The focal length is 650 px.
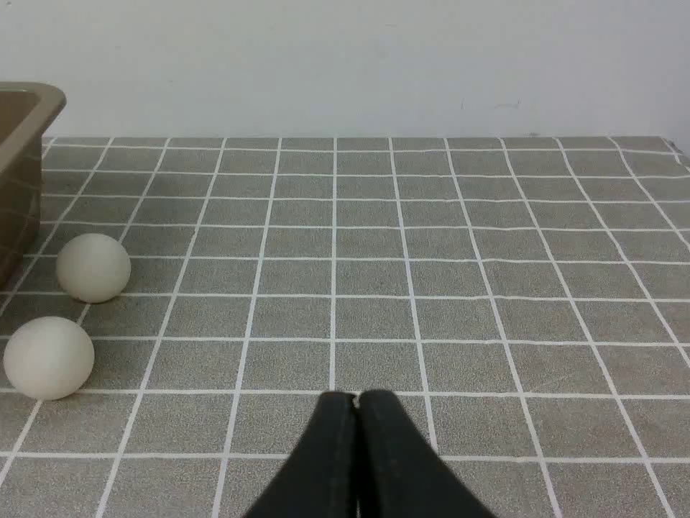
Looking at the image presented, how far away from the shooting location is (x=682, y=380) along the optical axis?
34.2 cm

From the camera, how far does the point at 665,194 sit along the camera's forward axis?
0.51m

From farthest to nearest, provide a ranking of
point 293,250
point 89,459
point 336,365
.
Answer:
1. point 293,250
2. point 336,365
3. point 89,459

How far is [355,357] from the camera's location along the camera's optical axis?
34.7 centimetres

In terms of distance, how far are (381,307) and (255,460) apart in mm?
127

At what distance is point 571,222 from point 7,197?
0.37 metres

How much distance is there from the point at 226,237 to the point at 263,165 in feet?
0.36

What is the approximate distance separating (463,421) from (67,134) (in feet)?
1.42

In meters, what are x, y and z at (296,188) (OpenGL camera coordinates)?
(-0.037, 0.055, -0.501)

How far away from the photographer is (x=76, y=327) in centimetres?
31.6

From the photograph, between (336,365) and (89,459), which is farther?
(336,365)

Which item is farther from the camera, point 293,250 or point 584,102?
point 584,102

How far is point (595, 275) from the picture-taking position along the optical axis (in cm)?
41.7

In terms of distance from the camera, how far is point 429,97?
0.56 metres

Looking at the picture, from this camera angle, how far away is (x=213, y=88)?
547mm

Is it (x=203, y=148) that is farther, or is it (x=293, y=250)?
(x=203, y=148)

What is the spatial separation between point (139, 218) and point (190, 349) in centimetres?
14.7

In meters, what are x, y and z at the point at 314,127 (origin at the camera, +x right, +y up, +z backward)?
(-0.027, 0.116, -0.576)

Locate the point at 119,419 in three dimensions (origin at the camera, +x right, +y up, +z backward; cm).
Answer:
(-10.8, -7.7, -30.8)

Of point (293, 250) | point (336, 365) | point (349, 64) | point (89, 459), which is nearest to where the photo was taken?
point (89, 459)

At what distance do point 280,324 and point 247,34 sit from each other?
26.8 centimetres

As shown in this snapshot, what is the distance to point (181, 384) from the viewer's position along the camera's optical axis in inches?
12.91

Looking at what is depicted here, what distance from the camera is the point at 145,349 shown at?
0.35 meters
